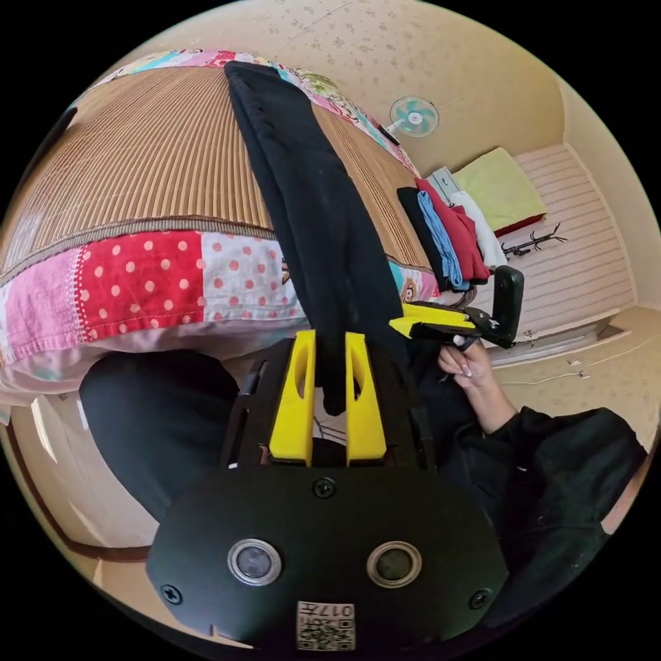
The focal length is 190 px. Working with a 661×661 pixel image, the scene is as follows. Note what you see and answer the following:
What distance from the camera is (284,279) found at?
214 mm

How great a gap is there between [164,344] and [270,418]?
177 millimetres

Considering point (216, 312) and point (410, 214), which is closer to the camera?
point (216, 312)

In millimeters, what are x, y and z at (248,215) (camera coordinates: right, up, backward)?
(-92, 135, -178)

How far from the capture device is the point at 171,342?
164 mm

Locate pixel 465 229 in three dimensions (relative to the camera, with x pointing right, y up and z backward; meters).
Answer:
(0.480, 0.393, -0.540)

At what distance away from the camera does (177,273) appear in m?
0.13

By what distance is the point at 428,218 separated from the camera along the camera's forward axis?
0.53m

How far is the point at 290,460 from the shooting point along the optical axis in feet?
0.20

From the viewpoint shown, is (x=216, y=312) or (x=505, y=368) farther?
(x=505, y=368)

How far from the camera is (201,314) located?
16.1 centimetres

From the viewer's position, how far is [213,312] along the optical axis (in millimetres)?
169

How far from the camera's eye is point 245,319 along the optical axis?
0.651 feet

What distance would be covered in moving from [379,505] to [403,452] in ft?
0.08

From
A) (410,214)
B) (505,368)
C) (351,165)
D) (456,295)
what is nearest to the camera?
(351,165)

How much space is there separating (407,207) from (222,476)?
760 millimetres

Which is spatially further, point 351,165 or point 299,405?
point 351,165

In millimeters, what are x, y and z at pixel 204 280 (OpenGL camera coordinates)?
(-115, 52, -149)

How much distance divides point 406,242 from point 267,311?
1.456ft

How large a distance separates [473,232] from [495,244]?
0.15 meters

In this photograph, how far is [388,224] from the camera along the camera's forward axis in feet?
1.44

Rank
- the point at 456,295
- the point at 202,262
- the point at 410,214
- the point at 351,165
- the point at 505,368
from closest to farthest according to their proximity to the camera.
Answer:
the point at 202,262, the point at 351,165, the point at 410,214, the point at 456,295, the point at 505,368

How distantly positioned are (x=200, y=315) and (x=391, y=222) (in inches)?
19.54
